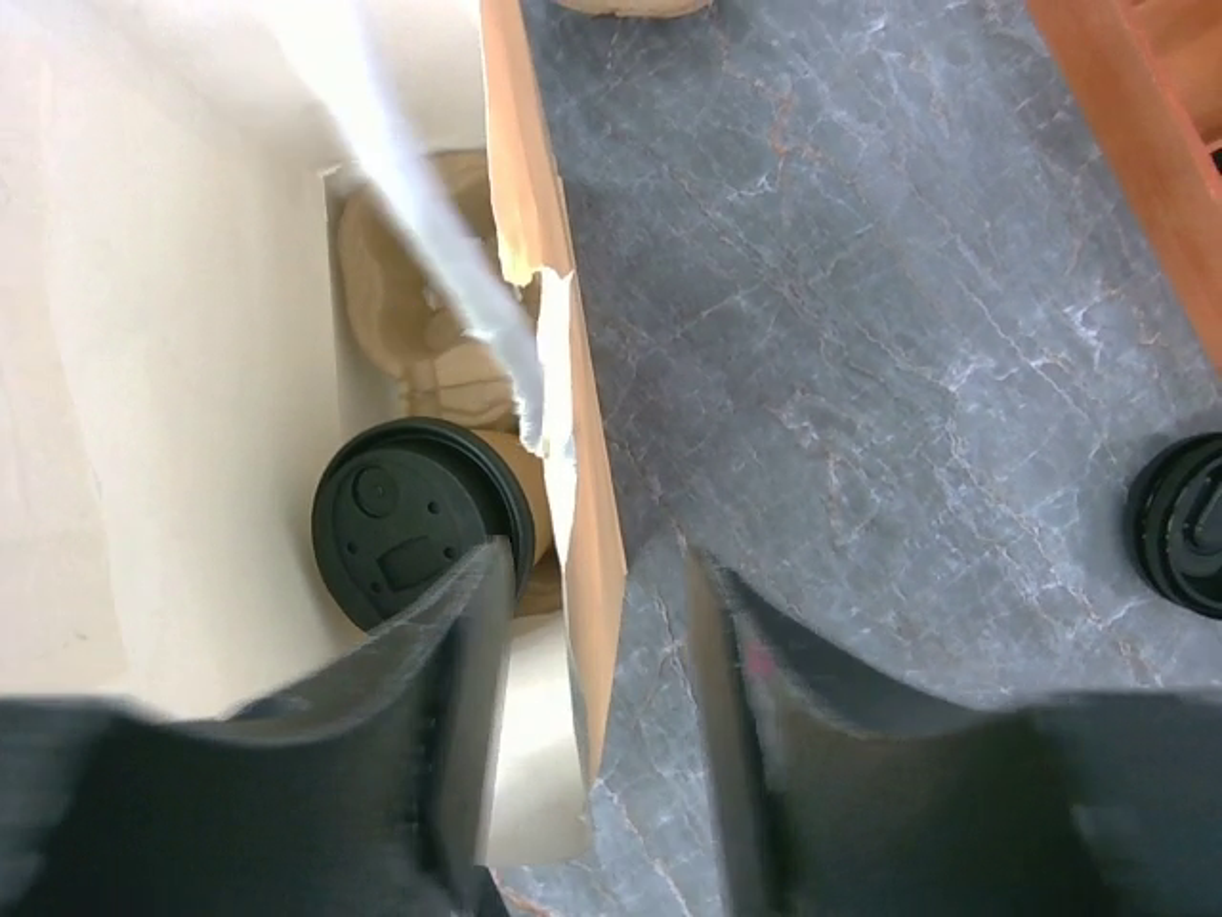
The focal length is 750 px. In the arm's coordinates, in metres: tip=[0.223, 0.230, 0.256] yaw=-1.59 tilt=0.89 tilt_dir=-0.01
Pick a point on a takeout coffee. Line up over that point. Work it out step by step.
Takeout coffee: at (421, 520)
Going straight down, the gripper lands at: (611, 513)
Gap right in the picture ≈ -0.066 m
Gap up in the picture ≈ 0.003 m
Picture right, in the arm's axes = (cos(yaw), sin(yaw)) = (cos(-1.59), sin(-1.59)) = (-0.019, -1.000)
Picture up, in the arm's axes = (-sin(yaw), cos(yaw)) = (1.000, -0.019)
Move = gap right × picture right + gap up × picture up = -0.066 × (-0.019, -1.000) + 0.003 × (1.000, -0.019) = (0.004, 0.066) m
New position = tip + move = (0.223, 0.230) + (0.004, 0.066) = (0.227, 0.296) m
Length of the move = √(0.004² + 0.066²) = 0.066 m
Lined up before moving (within 0.02 m)? 0.066 ≥ 0.02, so no
